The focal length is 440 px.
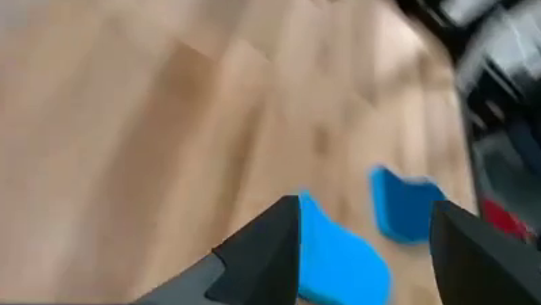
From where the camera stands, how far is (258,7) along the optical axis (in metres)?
0.442

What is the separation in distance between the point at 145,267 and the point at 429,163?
367mm

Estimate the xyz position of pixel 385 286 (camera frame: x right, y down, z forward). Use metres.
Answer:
(0.089, 0.104, 0.332)

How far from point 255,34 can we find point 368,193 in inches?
7.22

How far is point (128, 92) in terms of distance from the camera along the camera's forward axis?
0.302 meters

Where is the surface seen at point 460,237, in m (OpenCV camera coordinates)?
(0.037, 0.017, 0.082)

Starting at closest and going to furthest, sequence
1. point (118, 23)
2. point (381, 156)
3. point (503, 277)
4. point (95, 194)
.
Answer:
1. point (503, 277)
2. point (95, 194)
3. point (118, 23)
4. point (381, 156)

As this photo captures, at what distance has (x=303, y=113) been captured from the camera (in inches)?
15.96

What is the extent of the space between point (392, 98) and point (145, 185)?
346 millimetres

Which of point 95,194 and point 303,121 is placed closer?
point 95,194

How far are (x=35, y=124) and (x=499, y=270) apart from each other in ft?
0.829

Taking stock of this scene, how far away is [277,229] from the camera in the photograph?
0.279 feet

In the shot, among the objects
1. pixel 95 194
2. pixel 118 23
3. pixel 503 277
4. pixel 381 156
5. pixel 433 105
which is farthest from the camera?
pixel 433 105

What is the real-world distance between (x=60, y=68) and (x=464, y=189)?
45.8 cm

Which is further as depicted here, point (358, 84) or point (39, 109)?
point (358, 84)

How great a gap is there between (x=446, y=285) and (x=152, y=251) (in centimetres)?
20.1

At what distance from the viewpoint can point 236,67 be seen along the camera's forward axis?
1.249ft

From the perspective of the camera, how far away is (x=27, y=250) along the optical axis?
22.6 cm

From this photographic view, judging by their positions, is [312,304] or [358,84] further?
[358,84]

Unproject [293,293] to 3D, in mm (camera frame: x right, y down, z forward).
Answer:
(5, 30, 94)

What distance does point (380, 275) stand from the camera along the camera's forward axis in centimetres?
33.6

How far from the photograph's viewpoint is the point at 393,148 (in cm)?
47.3

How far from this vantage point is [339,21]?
0.538 m
